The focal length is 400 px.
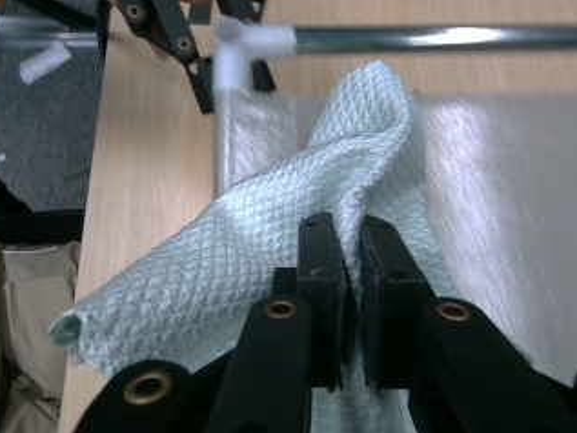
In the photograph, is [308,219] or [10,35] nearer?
[308,219]

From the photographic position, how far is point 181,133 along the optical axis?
1.136 feet

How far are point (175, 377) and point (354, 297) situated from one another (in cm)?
4.4

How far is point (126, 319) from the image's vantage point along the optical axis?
8.5 cm

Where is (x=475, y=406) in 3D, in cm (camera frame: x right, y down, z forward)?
(2.3, 2.4, 4.8)

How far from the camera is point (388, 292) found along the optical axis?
7.2 cm

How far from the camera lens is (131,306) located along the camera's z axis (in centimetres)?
8.6

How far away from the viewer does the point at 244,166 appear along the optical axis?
0.529 feet

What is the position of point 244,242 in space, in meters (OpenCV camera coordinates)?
(-0.012, 0.007, 0.106)

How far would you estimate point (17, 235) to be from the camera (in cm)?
49.8

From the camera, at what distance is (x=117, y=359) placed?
0.271 ft

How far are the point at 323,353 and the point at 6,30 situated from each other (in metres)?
1.426

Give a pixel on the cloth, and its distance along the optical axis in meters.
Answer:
(264, 244), 0.107 meters

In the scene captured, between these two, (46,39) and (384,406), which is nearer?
(384,406)

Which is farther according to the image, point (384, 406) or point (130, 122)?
point (130, 122)

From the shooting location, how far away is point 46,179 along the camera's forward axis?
1.012m

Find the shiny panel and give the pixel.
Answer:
(554, 224)

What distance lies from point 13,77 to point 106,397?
4.370ft

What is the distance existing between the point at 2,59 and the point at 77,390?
1.186 meters
